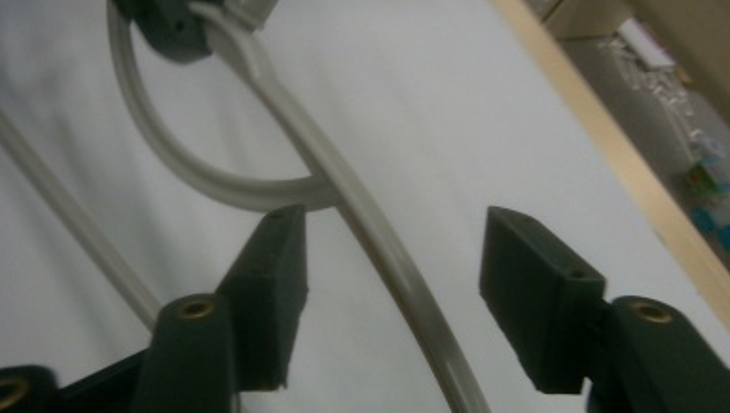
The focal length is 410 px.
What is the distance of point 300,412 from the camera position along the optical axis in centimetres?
19.8

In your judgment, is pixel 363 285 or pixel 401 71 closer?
pixel 363 285

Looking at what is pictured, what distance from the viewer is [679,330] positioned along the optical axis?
0.064 metres

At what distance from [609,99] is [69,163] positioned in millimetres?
2058

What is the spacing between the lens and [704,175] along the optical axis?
5.547 feet

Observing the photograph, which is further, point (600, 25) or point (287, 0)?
point (600, 25)

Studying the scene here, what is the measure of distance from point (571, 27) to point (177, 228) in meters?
2.090

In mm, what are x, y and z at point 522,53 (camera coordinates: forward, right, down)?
(419, 159, -154)

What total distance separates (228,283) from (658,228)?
0.437 metres

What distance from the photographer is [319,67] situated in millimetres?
309

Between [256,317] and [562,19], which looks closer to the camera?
[256,317]

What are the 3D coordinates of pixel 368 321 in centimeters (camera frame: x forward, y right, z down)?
(23.1, 0.2, 6.4)

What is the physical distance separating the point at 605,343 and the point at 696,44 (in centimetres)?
174.2

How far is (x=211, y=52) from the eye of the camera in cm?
13.4

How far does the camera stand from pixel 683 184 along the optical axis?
170.0 cm

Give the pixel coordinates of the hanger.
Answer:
(374, 237)

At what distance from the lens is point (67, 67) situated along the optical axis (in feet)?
0.781

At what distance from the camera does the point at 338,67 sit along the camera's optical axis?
0.317 meters
